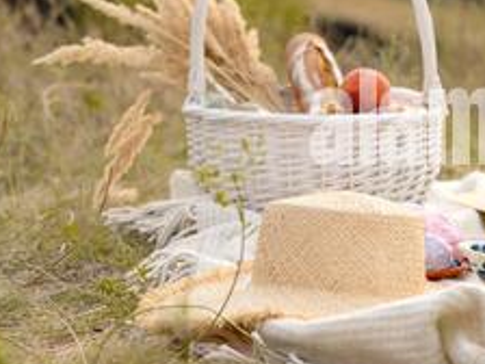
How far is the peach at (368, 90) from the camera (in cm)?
365.8
